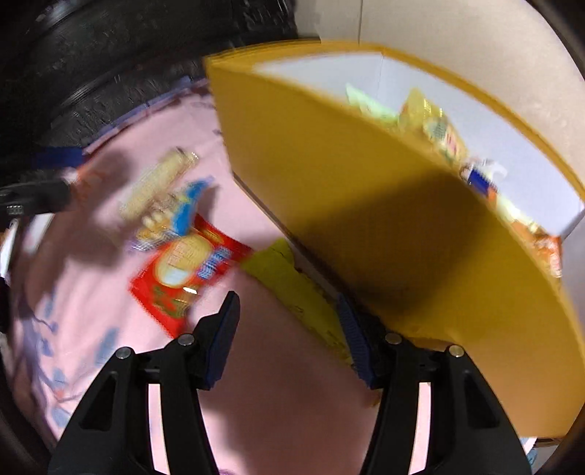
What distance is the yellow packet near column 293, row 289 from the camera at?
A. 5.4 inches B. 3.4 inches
A.
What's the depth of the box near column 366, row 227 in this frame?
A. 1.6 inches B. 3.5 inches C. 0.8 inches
B.
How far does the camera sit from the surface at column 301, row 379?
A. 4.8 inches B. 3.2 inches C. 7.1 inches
A.
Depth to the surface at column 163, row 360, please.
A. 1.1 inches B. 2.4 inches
B.
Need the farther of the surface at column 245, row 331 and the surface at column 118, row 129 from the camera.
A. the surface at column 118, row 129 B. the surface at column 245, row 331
A.
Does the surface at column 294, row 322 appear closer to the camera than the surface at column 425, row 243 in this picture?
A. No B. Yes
A.
